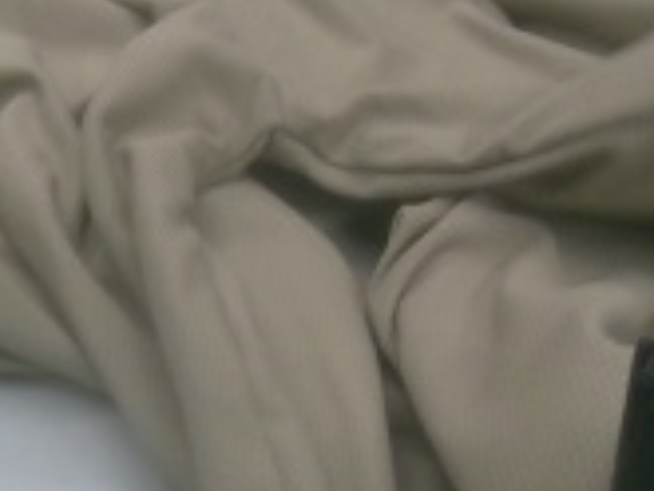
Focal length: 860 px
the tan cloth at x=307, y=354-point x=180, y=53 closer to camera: The tan cloth at x=307, y=354.
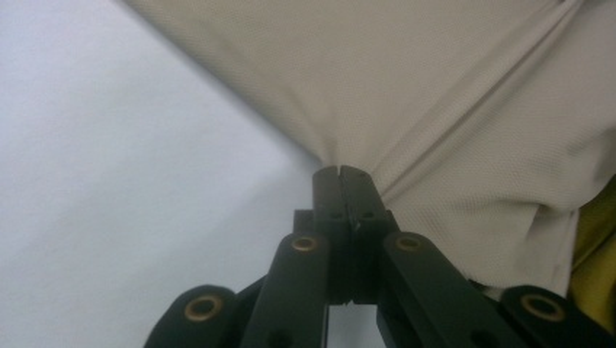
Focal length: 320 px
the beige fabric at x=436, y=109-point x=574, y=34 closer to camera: The beige fabric at x=436, y=109.
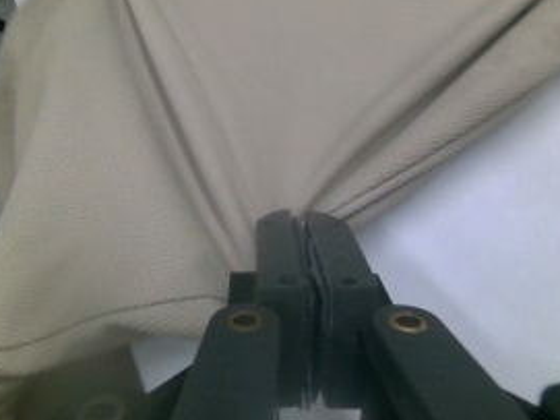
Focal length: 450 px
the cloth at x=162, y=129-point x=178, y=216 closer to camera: Point x=178, y=216.
